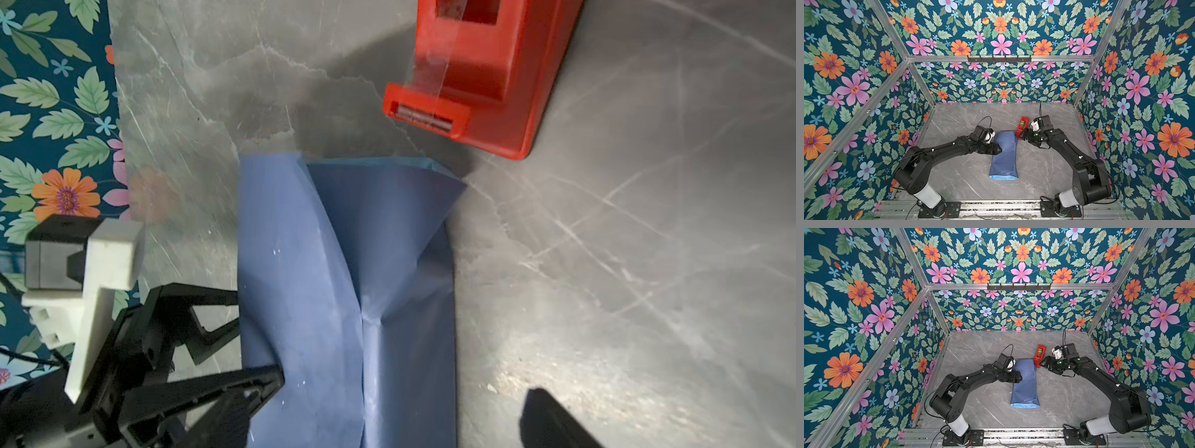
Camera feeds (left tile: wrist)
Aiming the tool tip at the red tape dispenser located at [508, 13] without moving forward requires 4.9 cm to the right and 8.9 cm up.
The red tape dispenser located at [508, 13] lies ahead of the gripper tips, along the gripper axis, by 8.7 cm.
